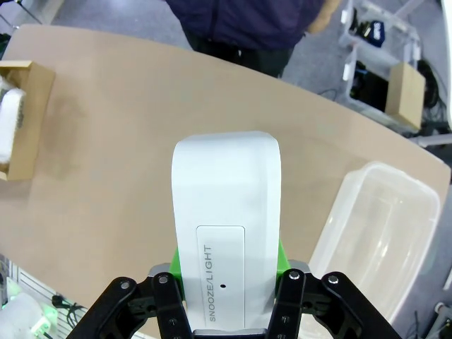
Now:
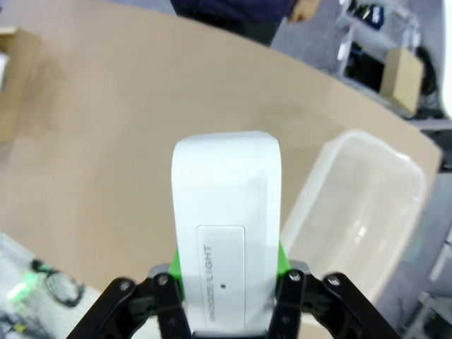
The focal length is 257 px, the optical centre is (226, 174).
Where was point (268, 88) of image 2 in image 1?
[290, 123]
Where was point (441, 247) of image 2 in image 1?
out of view
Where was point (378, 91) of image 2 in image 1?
[383, 110]
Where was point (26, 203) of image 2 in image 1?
[48, 241]
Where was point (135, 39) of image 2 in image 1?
[156, 77]
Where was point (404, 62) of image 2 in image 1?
[407, 77]
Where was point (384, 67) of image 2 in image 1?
[388, 84]
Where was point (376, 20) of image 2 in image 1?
[377, 37]
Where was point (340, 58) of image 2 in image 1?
[345, 78]
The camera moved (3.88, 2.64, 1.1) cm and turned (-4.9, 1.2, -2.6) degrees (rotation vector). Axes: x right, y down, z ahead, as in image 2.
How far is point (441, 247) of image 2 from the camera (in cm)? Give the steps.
Same point in image 1: out of view, so can't triangulate
Estimated depth: about 146.3 cm
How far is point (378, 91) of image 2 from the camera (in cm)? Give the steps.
Same point in image 1: (383, 110)
Lens distortion: too large to triangulate
Estimated depth: about 123.0 cm
